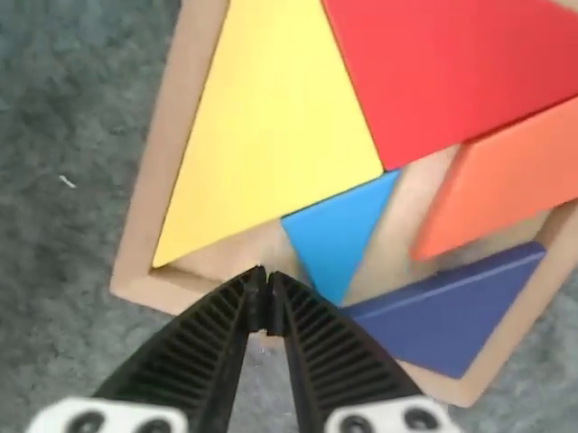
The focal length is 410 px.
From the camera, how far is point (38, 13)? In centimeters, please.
10.7 centimeters
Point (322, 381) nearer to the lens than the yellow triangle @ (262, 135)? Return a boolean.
True
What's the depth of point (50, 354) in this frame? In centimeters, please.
14.7 centimeters
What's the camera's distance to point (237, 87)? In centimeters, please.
10.8 centimeters
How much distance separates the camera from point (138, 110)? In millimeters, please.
116 millimeters
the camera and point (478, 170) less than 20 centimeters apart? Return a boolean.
True
